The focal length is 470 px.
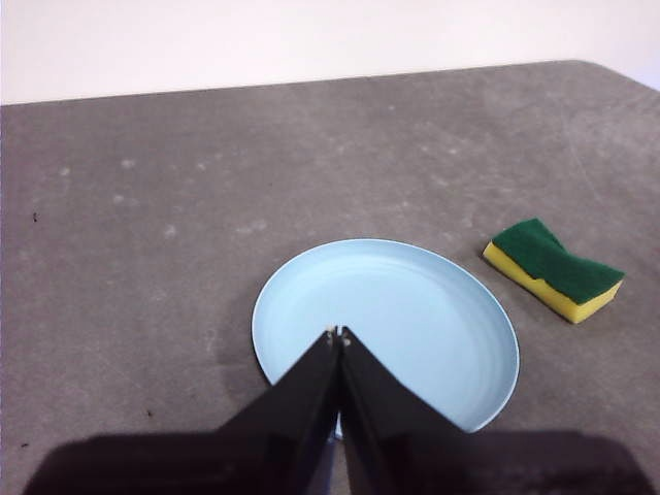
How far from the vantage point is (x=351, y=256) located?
438 mm

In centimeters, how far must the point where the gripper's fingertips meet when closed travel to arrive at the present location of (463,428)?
21.8

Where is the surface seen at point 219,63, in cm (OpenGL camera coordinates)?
(-18.1, 28.3, -71.8)

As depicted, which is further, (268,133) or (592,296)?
(268,133)

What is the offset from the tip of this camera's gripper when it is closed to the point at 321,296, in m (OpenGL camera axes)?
(-0.015, -0.016, -0.278)

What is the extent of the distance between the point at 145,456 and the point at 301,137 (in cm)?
62.0

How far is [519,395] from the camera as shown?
35.8 centimetres

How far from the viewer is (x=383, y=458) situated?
6.9 cm

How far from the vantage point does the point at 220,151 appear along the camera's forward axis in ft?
1.96

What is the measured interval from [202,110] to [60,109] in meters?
0.19

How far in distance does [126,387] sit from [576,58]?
1.10 meters

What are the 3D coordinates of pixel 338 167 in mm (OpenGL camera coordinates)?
(1, 103, -596)

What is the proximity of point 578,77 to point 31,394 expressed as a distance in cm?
104.8

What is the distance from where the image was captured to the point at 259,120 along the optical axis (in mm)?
675

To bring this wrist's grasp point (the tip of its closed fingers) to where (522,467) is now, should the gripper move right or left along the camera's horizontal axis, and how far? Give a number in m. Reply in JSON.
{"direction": "right", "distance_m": 0.020}

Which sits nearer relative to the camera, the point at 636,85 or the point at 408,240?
the point at 408,240

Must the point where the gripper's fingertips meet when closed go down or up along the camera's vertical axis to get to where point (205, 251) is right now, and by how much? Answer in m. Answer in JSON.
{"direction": "up", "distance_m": 0.024}

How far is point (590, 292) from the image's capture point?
0.41 meters

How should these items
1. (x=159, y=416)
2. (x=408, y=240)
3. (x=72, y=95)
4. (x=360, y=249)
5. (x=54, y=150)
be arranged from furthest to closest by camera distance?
(x=72, y=95) → (x=54, y=150) → (x=408, y=240) → (x=360, y=249) → (x=159, y=416)

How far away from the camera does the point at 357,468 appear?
0.09m

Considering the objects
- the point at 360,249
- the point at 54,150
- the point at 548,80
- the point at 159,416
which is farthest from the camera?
the point at 548,80

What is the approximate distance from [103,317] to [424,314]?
0.26 meters

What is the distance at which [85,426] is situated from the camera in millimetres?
306

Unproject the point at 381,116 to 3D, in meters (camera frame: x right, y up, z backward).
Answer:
(0.067, 0.206, -0.728)

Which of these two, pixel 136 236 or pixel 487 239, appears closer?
pixel 136 236

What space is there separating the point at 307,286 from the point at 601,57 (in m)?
1.01

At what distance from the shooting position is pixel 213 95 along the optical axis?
726 mm
